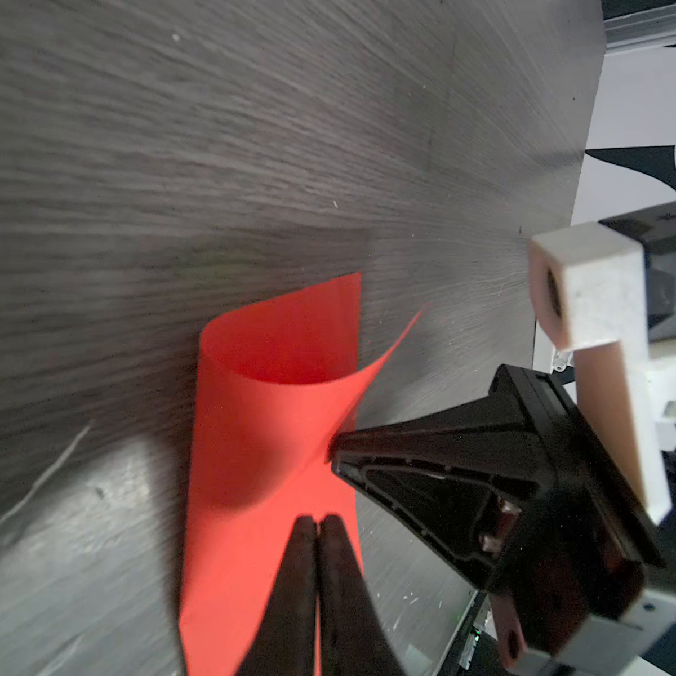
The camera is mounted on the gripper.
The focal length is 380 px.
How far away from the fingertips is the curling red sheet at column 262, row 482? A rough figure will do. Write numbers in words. Four centimetres.
